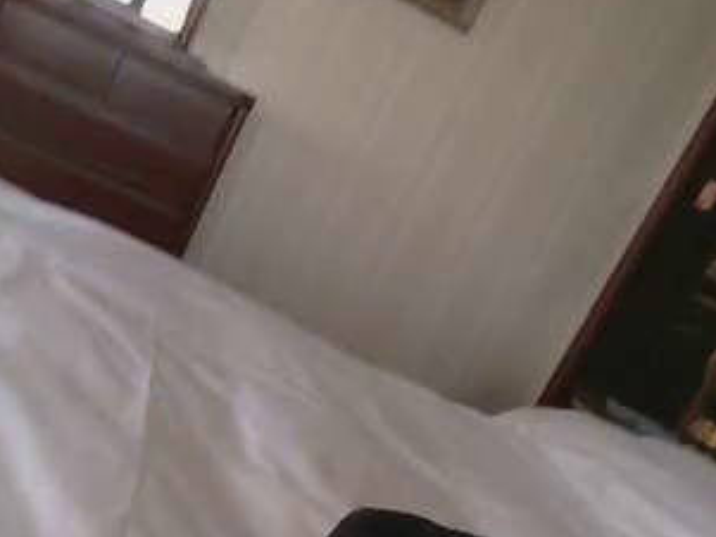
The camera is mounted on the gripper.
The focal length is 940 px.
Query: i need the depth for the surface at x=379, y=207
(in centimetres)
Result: 346.7 centimetres
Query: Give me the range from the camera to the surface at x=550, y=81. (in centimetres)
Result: 349.6 centimetres
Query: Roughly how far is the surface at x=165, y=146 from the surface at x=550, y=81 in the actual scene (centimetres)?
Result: 146.2 centimetres
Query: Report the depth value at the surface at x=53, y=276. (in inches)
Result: 40.6 inches
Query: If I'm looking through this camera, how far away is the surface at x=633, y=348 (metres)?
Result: 3.665 metres
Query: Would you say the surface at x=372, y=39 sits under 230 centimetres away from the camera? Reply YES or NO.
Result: NO
